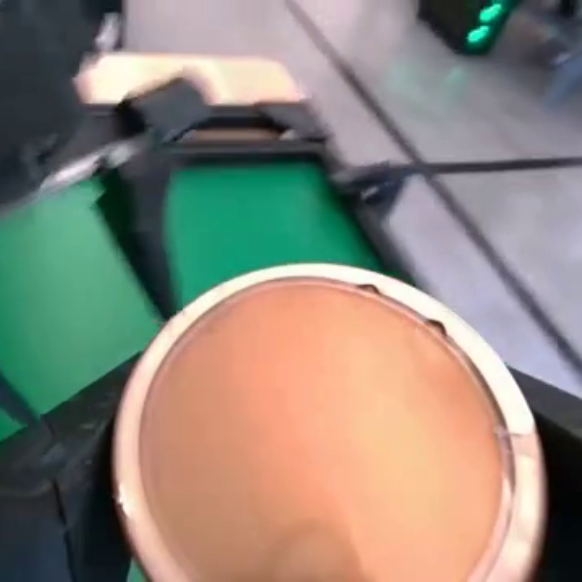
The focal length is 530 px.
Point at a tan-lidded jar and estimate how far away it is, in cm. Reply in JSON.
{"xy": [328, 451], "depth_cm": 8.0}
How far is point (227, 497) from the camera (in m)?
0.076
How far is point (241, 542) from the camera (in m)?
0.074
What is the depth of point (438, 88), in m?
2.711
